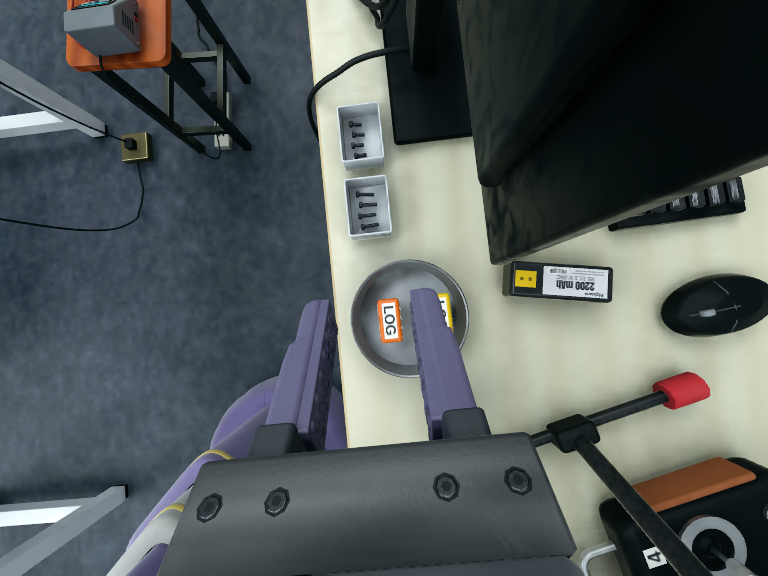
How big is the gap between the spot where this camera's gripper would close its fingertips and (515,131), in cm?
12.0

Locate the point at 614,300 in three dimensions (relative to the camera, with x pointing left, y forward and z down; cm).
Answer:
(-24.7, 34.2, 1.3)

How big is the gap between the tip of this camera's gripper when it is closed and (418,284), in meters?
0.222

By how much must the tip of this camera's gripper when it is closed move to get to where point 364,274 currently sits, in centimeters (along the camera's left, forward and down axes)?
(1.7, 22.5, -2.4)

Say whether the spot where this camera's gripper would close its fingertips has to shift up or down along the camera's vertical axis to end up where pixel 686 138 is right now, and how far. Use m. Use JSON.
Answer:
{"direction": "up", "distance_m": 0.051}

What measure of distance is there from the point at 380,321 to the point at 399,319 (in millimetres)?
17

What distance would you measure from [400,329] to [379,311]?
0.98 inches

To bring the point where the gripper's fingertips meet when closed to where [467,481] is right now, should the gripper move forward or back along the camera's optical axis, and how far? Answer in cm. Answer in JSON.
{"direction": "back", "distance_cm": 7.2}

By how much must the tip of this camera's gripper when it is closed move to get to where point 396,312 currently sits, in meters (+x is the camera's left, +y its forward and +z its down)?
(-0.016, 0.157, 0.013)

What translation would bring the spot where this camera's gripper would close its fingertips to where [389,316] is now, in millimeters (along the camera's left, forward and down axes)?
(-10, 157, 17)

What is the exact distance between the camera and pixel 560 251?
1.137 feet

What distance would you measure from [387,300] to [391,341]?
3.7cm

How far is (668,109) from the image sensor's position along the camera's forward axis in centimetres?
9.5

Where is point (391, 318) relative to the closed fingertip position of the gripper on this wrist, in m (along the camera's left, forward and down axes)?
(-0.011, 0.157, 0.019)

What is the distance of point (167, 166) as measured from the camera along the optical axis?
1.162m

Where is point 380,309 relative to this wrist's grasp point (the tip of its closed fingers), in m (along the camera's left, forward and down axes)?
(-0.002, 0.158, 0.011)

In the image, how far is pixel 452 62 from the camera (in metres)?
0.350

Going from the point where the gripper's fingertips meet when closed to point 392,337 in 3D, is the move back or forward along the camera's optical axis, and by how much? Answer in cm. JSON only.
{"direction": "forward", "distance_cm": 15.6}

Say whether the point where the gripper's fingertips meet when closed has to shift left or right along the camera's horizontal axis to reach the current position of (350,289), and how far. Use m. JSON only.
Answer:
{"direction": "left", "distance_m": 0.033}

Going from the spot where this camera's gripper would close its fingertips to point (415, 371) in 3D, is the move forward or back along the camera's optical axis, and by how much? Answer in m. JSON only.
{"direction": "forward", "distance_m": 0.179}
